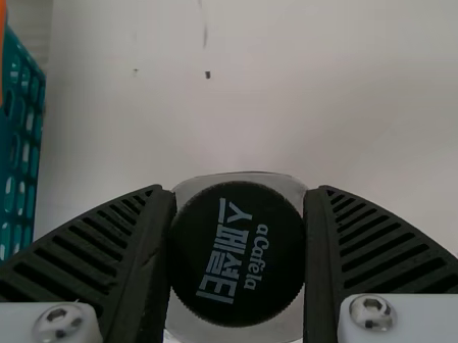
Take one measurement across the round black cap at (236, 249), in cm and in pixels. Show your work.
True span ~ 3.8 cm
Edge pixels: (236, 182), (236, 326)
Apparent span = 326 - 182 = 144 px
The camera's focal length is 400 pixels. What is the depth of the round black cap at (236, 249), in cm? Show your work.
Distance from the camera = focal length * true span / apparent span = 400 * 3.8 / 144 = 10.6 cm
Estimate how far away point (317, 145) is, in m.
0.310
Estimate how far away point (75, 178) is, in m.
0.292
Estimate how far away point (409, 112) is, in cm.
32.1
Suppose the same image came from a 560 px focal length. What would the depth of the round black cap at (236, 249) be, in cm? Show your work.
Distance from the camera = focal length * true span / apparent span = 560 * 3.8 / 144 = 14.8 cm
